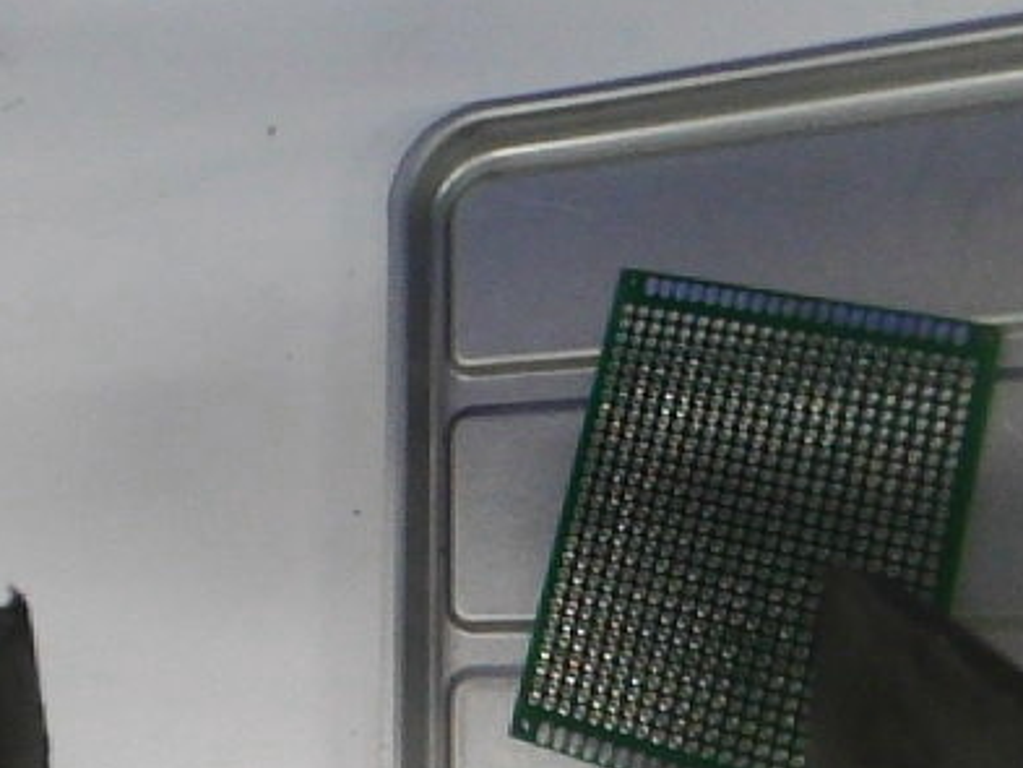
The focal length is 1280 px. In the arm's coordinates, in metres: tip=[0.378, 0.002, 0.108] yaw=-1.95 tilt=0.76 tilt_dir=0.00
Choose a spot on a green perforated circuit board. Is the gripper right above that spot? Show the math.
Green perforated circuit board: pixel (761, 545)
Spot straight below the gripper: (637, 721)
Gap right in the image: about 0.022 m
Gap up in the image: about 0.026 m
Image right, in the arm's axes = (cos(yaw), sin(yaw)) = (cos(-1.95), sin(-1.95)) = (-0.370, -0.929)
Image up, in the arm's axes = (-sin(yaw), cos(yaw)) = (0.929, -0.370)
Move = gap right * image right + gap up * image up = 0.022 * (-0.370, -0.929) + 0.026 * (0.929, -0.370) = (0.016, -0.030) m
New position = tip + move = (0.378, 0.002) + (0.016, -0.030) = (0.394, -0.028) m
Distance to move = sqrt(0.016^2 + (-0.030)^2) = 0.034 m
Lined up (within 0.02 m)? 0.034 >= 0.02, so no
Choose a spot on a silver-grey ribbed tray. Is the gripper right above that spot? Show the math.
Silver-grey ribbed tray: pixel (436, 261)
Spot straight below the gripper: (637, 721)
Gap right in the image: about -0.029 m
Gap up in the image: about 0.082 m
Image right, in the arm's axes = (cos(yaw), sin(yaw)) = (cos(-1.95), sin(-1.95)) = (-0.370, -0.929)
Image up, in the arm's axes = (-sin(yaw), cos(yaw)) = (0.929, -0.370)
Move = gap right * image right + gap up * image up = -0.029 * (-0.370, -0.929) + 0.082 * (0.929, -0.370) = (0.087, -0.003) m
New position = tip + move = (0.378, 0.002) + (0.087, -0.003) = (0.465, -0.001) m
Distance to move = sqrt(0.087^2 + (-0.003)^2) = 0.087 m
Lined up (within 0.02 m)? 0.087 >= 0.02, so no
